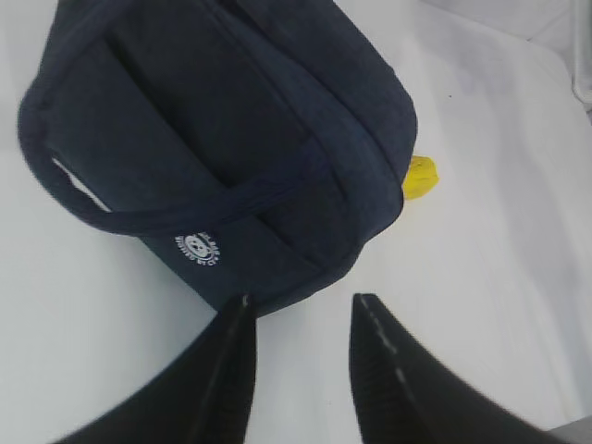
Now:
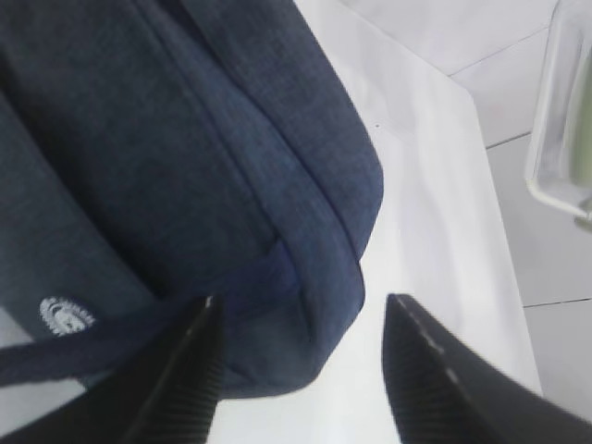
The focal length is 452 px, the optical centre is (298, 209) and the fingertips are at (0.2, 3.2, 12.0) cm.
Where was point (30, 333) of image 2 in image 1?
[173, 269]
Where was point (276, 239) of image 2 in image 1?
[309, 135]
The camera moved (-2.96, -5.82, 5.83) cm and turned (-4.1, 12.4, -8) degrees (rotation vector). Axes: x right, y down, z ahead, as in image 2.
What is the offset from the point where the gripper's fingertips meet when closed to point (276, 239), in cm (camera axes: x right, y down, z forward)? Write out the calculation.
Same point in image 1: (309, 135)
Lens distortion: small
Corrected for the turn = (309, 135) rotated by (4.1, -12.4, 8) degrees = (223, 95)
Shift in y = 95 − 239 = -144 px
Pixels from centre = 95 − 209 = -114 px
Depth = (focal length × move down − pixels from centre × move ahead) ÷ shift = (452 × (-5.82) − (-114) × 5.83) ÷ (-144) = (-2630.64 − (-664.62)) ÷ (-144) = -1966.02 ÷ (-144) = 13.7 cm
Right of the camera = (x − centre x) × depth ÷ focal length = (276 − 298) × 13.7 ÷ 452 = -0.7 cm
Down from the camera = (y − centre y) × depth ÷ focal length = (239 − 209) × 13.7 ÷ 452 = 0.9 cm
From the fingertips = (right, down, depth) − fingertips = (-0.7, 0.9, 13.7) − (0.2, 3.2, 12.0) = (-0.9, -2.3, 1.7) cm
Would closing now pinch that exact spot? no
